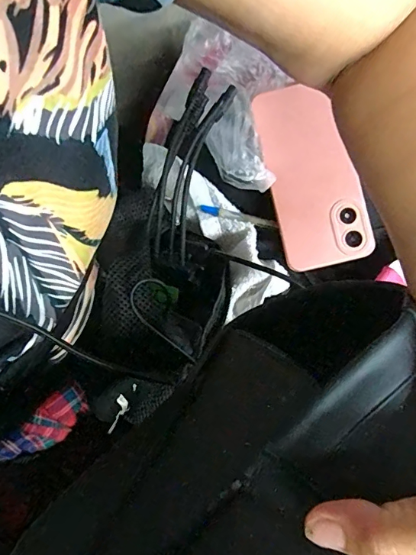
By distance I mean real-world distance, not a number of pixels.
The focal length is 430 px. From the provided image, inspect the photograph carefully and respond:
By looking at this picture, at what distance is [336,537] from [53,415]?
293 mm

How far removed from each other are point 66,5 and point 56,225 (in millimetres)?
111

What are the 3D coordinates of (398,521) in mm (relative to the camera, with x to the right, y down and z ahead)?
(64, 83, 141)

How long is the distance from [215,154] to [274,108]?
0.082 meters

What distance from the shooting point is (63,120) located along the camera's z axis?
0.654 feet

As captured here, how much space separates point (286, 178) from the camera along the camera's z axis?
0.389m

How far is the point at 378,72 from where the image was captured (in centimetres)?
21.9

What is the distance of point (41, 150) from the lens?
208 millimetres

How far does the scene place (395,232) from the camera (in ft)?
0.743

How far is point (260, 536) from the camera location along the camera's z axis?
0.170 metres

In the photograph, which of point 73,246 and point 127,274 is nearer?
point 73,246

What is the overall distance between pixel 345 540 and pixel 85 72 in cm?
21.3

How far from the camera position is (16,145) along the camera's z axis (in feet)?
0.656

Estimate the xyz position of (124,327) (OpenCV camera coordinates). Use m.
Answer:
(-0.071, 0.043, 0.364)

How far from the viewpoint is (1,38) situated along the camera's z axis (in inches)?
6.63

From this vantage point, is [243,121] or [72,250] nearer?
[72,250]

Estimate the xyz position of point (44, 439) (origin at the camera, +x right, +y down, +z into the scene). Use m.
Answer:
(-0.149, 0.148, 0.385)

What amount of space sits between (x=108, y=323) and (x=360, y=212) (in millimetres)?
241

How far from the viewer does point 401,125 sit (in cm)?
21.2

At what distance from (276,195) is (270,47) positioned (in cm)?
17.1

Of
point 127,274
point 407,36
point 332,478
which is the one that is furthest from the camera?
point 127,274

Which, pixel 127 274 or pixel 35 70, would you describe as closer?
pixel 35 70

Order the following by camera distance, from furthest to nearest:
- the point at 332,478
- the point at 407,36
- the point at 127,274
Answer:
the point at 127,274 → the point at 407,36 → the point at 332,478
